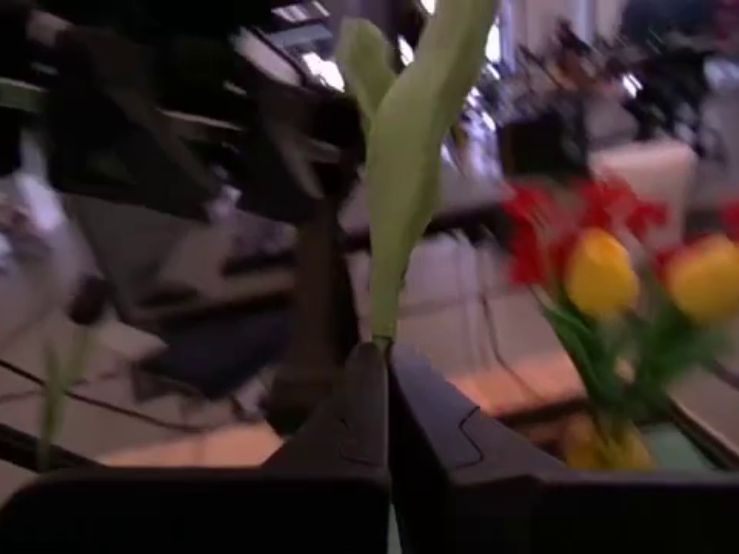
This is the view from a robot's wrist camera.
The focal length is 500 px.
**Less than 670 mm from the camera: is that where the yellow tulip heads at [712, 282] is? Yes or no?**
Yes

**Estimate depth: the spot at [728, 150]. Use millimeters. No need to be exact.**
4311

**Estimate, in the real 3D scene, the distance from the yellow tulip heads at [712, 282] to the spot at [624, 42]. Use millimeters. No need to be exact.**
4843

